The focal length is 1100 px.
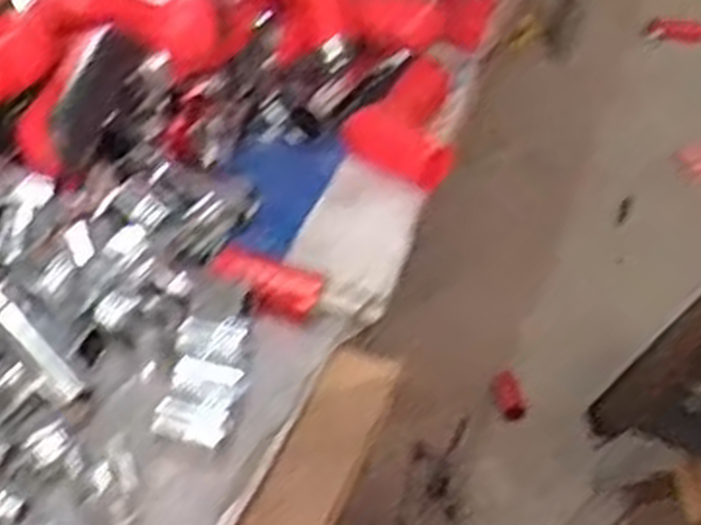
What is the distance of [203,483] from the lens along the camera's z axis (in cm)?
51.0

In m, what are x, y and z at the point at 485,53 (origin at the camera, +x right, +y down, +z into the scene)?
(0.101, -0.161, 0.887)

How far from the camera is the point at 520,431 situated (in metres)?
1.34

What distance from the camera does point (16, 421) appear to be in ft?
1.69

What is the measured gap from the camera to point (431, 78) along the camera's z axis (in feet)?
2.71

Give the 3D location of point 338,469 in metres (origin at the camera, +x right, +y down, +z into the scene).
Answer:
(-0.007, 0.105, 0.552)

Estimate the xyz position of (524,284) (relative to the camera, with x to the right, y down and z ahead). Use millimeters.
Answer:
(274, 39, 1821)

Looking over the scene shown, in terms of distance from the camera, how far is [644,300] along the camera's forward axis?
5.822ft

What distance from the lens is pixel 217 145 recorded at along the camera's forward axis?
0.69 meters

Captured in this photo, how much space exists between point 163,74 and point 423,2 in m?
0.22

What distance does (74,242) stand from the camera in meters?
0.58

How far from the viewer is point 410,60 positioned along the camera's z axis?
2.676 feet

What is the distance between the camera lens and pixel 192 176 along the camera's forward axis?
67.5 cm
